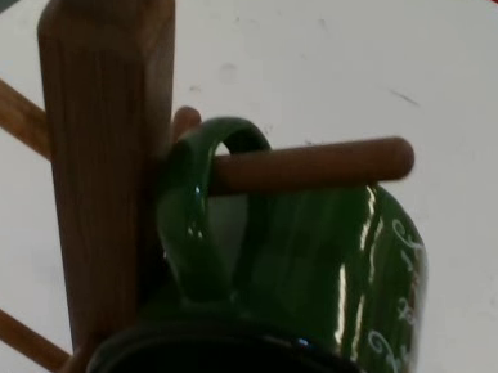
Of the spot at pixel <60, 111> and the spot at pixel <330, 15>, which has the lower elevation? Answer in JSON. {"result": "spot at pixel <330, 15>"}
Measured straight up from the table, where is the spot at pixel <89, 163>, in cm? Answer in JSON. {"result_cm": 27.9}
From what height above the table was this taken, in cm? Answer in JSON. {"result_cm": 41.3}
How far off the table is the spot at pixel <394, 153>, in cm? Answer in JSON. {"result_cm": 29.8}
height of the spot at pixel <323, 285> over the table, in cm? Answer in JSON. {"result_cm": 26.1}
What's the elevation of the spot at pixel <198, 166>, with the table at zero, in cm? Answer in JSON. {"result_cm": 28.0}
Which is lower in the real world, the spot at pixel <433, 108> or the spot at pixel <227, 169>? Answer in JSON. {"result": "spot at pixel <433, 108>"}
